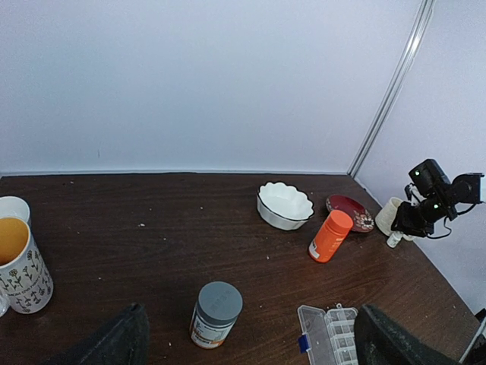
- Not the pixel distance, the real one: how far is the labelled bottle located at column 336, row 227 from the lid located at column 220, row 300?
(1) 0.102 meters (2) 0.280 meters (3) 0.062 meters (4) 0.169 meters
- (2) 0.280 meters
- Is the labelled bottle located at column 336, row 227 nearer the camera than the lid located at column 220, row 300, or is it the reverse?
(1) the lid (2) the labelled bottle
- (1) the lid
